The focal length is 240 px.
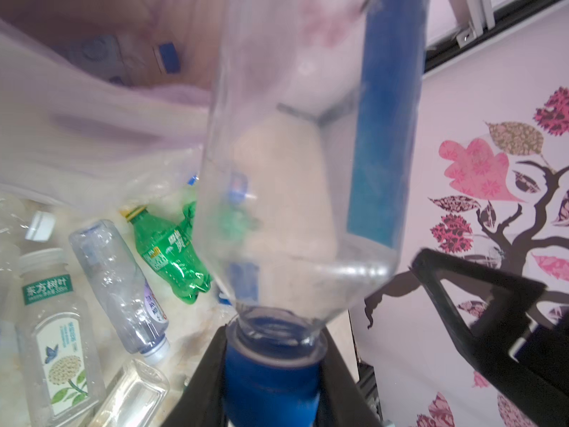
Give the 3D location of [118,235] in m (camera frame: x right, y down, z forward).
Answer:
(-0.216, 0.027, 0.295)

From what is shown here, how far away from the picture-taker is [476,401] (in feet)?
1.910

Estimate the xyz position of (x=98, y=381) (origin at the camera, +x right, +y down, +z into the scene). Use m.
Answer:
(-0.197, 0.165, 0.244)

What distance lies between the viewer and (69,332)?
0.762 ft

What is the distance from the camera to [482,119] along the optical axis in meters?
0.553

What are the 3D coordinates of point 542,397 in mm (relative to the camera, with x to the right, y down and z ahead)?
(134, 90, 140)

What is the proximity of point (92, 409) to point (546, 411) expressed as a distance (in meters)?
0.376

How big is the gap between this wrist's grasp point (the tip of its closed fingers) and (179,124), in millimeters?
98

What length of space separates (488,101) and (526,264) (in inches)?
12.85

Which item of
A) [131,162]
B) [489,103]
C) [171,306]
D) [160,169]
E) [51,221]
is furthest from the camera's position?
[489,103]

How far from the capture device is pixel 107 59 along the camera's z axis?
250 millimetres

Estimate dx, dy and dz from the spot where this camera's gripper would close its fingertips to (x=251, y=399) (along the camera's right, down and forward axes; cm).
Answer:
(-0.1, -0.1, -3.2)

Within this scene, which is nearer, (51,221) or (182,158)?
(182,158)

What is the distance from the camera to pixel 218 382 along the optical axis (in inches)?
2.55

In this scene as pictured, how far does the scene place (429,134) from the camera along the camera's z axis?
2.034ft

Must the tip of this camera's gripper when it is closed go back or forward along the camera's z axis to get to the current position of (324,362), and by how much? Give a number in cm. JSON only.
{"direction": "back", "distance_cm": 2.7}

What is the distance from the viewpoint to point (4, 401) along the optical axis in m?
0.231

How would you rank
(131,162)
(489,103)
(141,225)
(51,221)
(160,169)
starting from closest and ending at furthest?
(131,162), (160,169), (51,221), (141,225), (489,103)

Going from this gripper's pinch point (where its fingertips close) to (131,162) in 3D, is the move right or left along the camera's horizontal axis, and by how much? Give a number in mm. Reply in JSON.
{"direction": "left", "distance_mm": 78}

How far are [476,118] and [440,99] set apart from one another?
90 mm

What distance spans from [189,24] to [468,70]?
61.6 centimetres

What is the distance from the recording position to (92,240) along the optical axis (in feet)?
0.902

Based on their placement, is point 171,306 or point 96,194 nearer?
point 96,194

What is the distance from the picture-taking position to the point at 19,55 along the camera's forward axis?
6.6 cm

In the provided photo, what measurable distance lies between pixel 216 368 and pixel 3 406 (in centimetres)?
34.4

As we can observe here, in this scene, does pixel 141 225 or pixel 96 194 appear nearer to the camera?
pixel 96 194

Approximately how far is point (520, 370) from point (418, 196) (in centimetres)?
54.5
